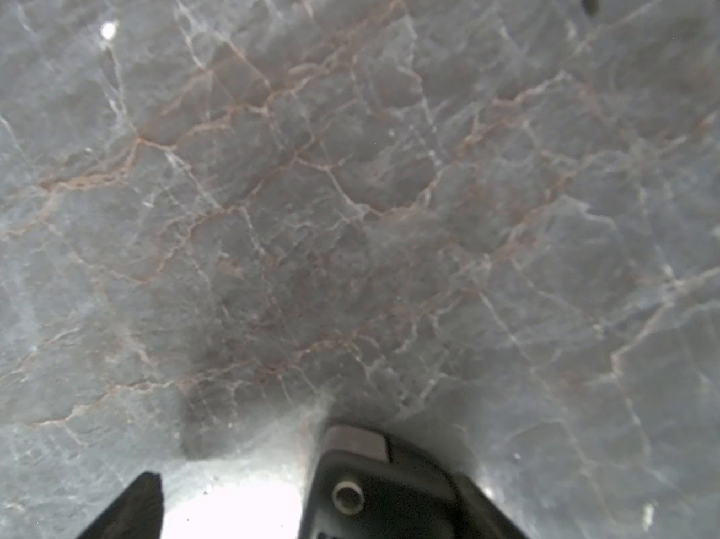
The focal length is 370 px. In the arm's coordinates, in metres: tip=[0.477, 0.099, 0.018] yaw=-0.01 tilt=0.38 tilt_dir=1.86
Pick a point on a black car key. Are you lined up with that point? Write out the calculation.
Black car key: at (375, 525)
Going straight down, the gripper lands at: (309, 489)
Offset right in the picture ≈ 0.016 m
Offset up in the picture ≈ 0.005 m (as if seen from straight overhead; perspective puts the point's pixel below the landing spot)
Picture right, in the arm's axes = (cos(yaw), sin(yaw)) = (cos(-0.01), sin(-0.01)) = (1.000, -0.010)
Picture up, in the arm's axes = (-sin(yaw), cos(yaw)) = (0.010, 1.000)
Move = offset right · picture right + offset up · picture up = 0.016 · (1.000, -0.010) + 0.005 · (0.010, 1.000) = (0.016, 0.005) m
Target = tip + move = (0.477, 0.099) + (0.016, 0.005) = (0.493, 0.104) m
Distance to move = √(0.016² + 0.005²) = 0.017 m
Lined up (within 0.02 m)? 0.017 < 0.02, so yes
